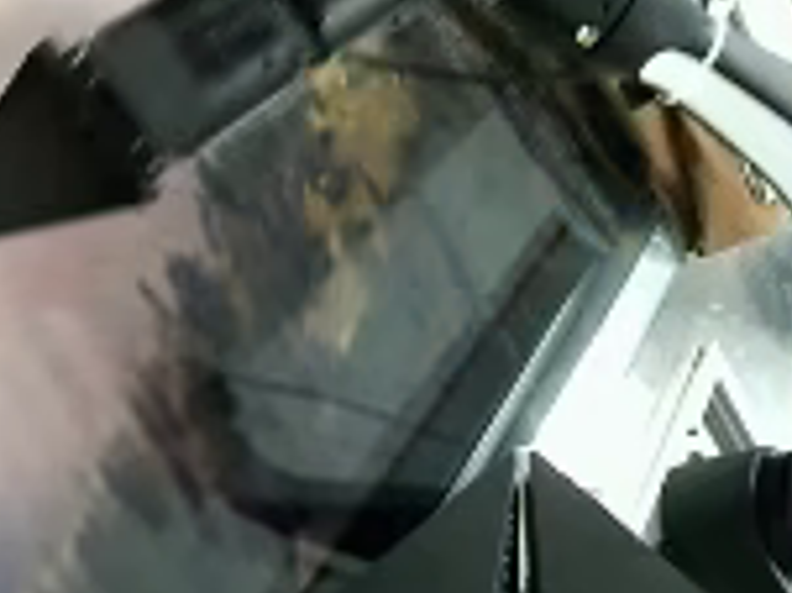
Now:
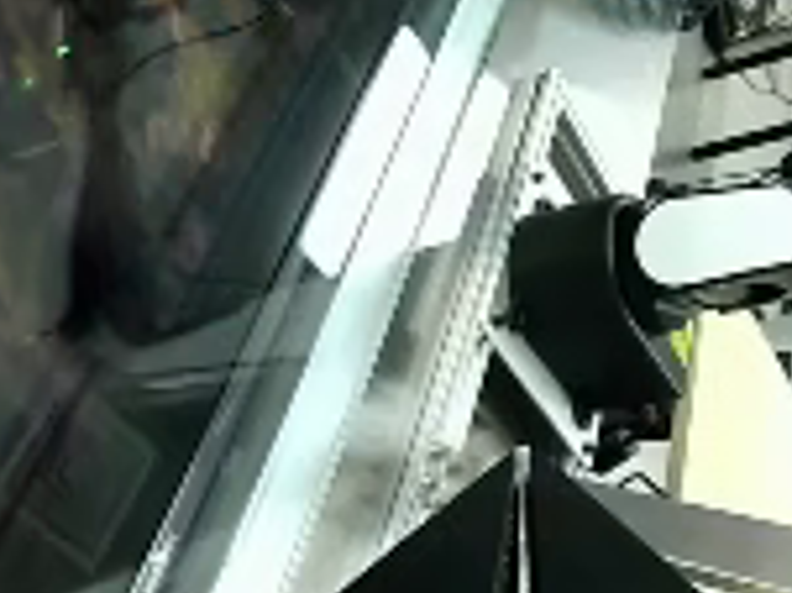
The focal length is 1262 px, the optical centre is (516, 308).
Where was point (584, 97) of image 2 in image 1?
[740, 371]
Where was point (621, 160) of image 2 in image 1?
[770, 431]
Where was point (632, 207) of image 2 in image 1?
[775, 459]
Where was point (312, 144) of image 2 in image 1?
[492, 376]
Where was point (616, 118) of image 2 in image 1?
[773, 399]
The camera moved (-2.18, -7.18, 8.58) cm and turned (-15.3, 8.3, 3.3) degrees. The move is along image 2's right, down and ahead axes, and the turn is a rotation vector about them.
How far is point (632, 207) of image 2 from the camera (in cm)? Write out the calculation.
Same point in image 1: (775, 459)
Lens distortion: small
With the camera's turn undone = (775, 459) rotated by (15.3, -8.3, -3.3) degrees = (587, 110)
Parallax in y = 110 − 207 = -97 px
Pixels from centre = 110 − 308 = -198 px
Depth = (focal length × move down − pixels from centre × move ahead) ÷ parallax = (1262 × (-7.18) − (-198) × 8.58) ÷ (-97) = (-9061.16 − (-1698.84)) ÷ (-97) = -7362.32 ÷ (-97) = 75.9 cm
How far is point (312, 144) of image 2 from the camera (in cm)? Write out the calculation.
Same point in image 1: (492, 376)
Lens distortion: small
With the camera's turn undone = (492, 376) rotated by (15.3, -8.3, -3.3) degrees = (298, 40)
Parallax in y = 40 − 144 = -104 px
Pixels from centre = 40 − 308 = -268 px
Depth = (focal length × move down − pixels from centre × move ahead) ÷ parallax = (1262 × (-7.18) − (-268) × 8.58) ÷ (-104) = (-9061.16 − (-2299.44)) ÷ (-104) = -6761.72 ÷ (-104) = 65.0 cm
